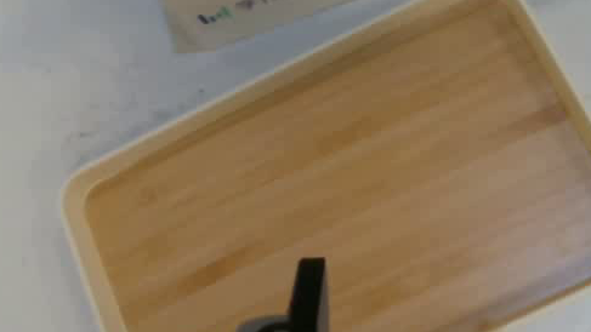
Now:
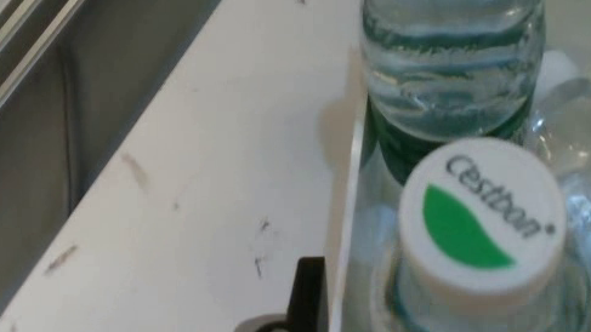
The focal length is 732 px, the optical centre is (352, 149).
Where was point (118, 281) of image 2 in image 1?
[20, 9]
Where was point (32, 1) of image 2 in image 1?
out of view
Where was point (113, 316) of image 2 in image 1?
[26, 29]
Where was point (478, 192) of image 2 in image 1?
out of view
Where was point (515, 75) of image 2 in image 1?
out of view
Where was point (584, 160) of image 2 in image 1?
out of view
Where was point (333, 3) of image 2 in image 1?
out of view
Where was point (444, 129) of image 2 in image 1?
out of view
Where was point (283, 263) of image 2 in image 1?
out of view
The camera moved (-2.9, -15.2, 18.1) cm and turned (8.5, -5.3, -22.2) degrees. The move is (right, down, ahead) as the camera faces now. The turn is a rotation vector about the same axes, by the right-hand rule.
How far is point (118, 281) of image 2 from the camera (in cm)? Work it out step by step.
In image 1: (20, 9)
Lens distortion: small
Corrected for the turn = (20, 9) rotated by (-8.5, 5.3, 22.2) degrees = (157, 24)
Parallax in y = 24 − 281 = -257 px
Pixels from centre = 24 − 149 = -125 px
Depth = (focal length × move down − pixels from centre × move ahead) ÷ parallax = (732 × (-15.2) − (-125) × 18.1) ÷ (-257) = (-11126.4 − (-2262.5)) ÷ (-257) = -8863.9 ÷ (-257) = 34.5 cm
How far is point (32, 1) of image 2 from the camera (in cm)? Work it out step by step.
In image 1: out of view, so can't triangulate
Depth by eye ≈ 45.6 cm
